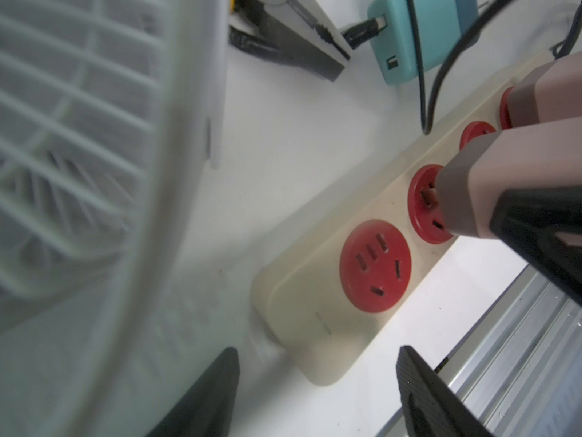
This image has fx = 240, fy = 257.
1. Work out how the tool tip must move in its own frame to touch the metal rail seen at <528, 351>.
You'd move 17.3 centimetres to the right, 9.4 centimetres down and 6.9 centimetres forward.
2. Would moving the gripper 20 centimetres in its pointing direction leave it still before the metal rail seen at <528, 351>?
no
